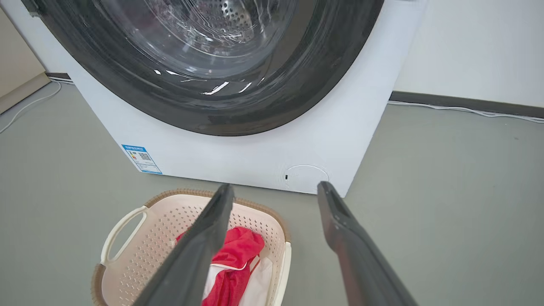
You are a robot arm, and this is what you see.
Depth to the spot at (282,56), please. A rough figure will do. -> 13 inches
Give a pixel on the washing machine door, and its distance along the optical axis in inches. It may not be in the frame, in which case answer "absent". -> (212,89), 15 inches
